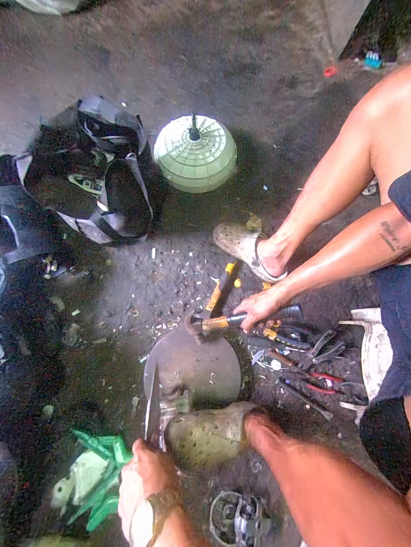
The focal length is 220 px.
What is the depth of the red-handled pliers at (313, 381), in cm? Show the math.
Edge pixels: (284, 373), (338, 391)
Real size parallel to the image plane ≈ 15.8 cm
Apparent size = √((338 − 284)² + (391 − 373)²) = 57 px
Depth = focal length × real size / apparent size = 220 × 15.8 / 57 = 61.0 cm
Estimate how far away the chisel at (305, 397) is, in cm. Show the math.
Edge pixels: (278, 377), (331, 419)
Real size parallel to the image plane ≈ 18.6 cm
Apparent size = √((331 − 278)² + (419 − 377)²) = 68 px
Depth = focal length × real size / apparent size = 220 × 18.6 / 68 = 60.2 cm
